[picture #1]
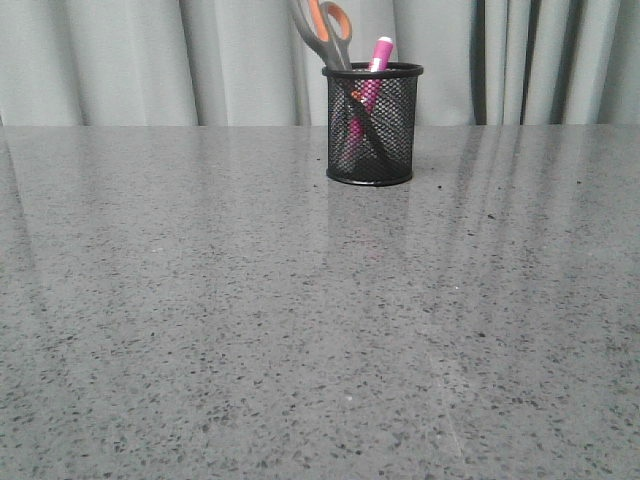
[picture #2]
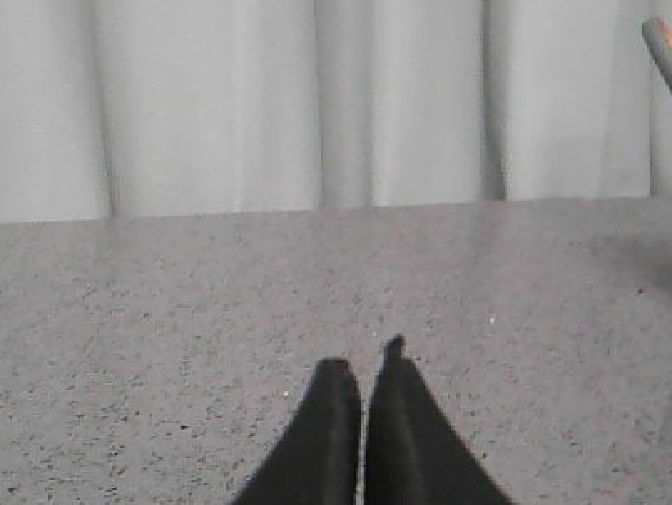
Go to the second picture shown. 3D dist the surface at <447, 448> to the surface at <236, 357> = 35.0 centimeters
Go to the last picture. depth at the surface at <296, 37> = 57.4 centimeters
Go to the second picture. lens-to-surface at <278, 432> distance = 37.5 centimeters
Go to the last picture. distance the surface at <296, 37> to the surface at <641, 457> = 35.8 centimeters
